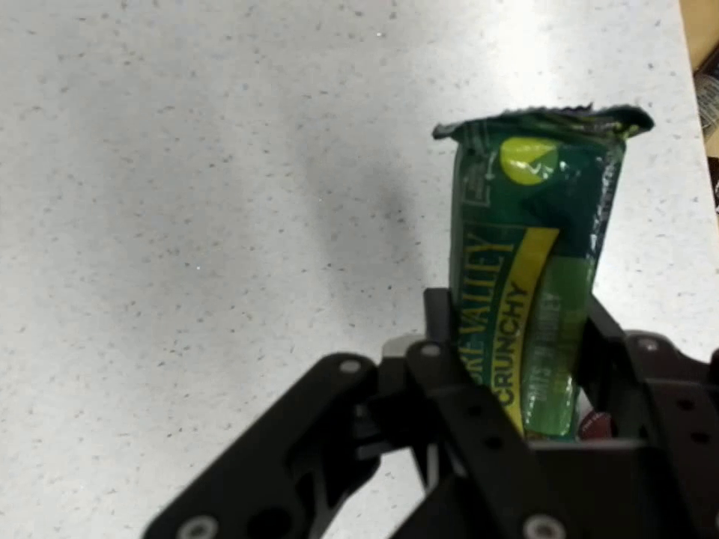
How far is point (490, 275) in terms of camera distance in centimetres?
13.8

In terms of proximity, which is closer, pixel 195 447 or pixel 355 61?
pixel 355 61

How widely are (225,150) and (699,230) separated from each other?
8.87 inches

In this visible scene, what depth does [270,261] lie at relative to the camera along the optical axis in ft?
0.874

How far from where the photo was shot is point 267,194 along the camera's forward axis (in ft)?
0.848

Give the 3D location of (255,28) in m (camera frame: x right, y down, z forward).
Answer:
(-0.044, -0.105, 0.240)

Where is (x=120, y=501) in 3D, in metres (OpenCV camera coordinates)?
(-0.126, 0.124, 0.306)

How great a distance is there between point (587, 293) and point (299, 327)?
16.5cm

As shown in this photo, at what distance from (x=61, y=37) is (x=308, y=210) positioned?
12.8cm

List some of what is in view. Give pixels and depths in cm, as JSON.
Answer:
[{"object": "bench", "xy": [185, 299], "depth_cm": 27.4}, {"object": "Nature Valley Crunchy bar", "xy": [531, 277], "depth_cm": 13.6}]

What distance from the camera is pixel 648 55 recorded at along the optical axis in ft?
0.754

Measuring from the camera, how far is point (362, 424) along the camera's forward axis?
118mm

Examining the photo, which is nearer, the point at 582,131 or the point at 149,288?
the point at 582,131

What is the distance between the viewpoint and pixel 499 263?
136 millimetres

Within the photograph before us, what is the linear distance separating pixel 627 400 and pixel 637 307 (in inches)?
6.61

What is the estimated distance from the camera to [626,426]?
0.112m

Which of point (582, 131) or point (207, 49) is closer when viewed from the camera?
point (582, 131)

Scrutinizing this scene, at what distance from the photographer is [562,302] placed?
13.7cm
